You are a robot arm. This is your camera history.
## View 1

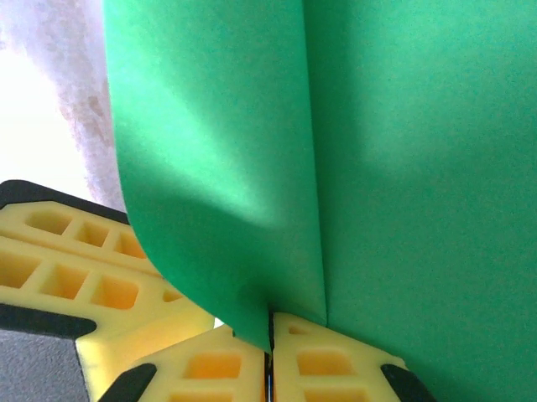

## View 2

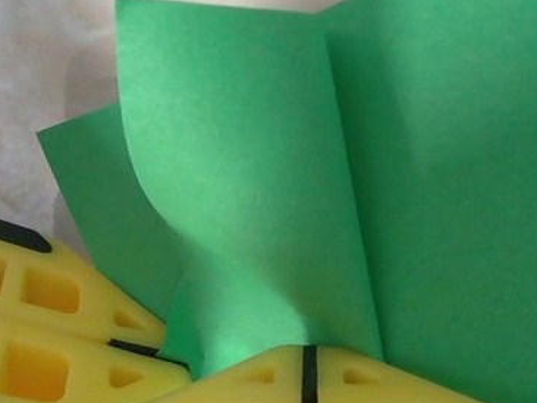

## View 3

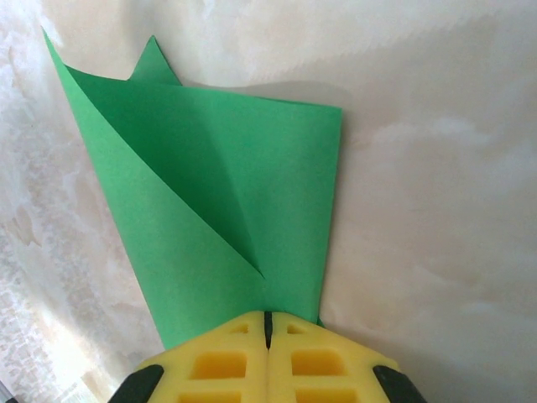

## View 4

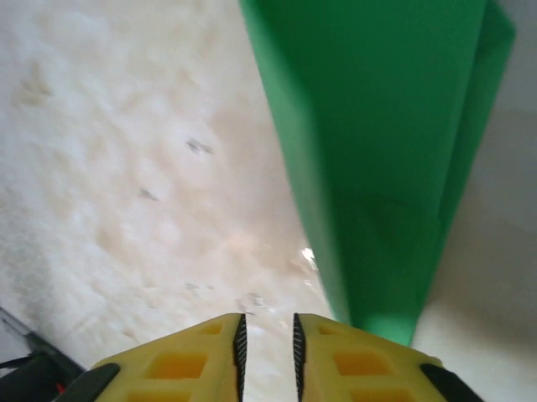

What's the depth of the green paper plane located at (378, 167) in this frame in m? ~0.093 m.
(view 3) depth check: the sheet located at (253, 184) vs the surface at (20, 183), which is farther The surface at (20, 183).
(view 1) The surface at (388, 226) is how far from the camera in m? ~0.060 m.
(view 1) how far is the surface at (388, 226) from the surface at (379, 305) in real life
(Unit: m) ~0.017 m.
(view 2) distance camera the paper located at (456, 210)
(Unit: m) ~0.073 m.
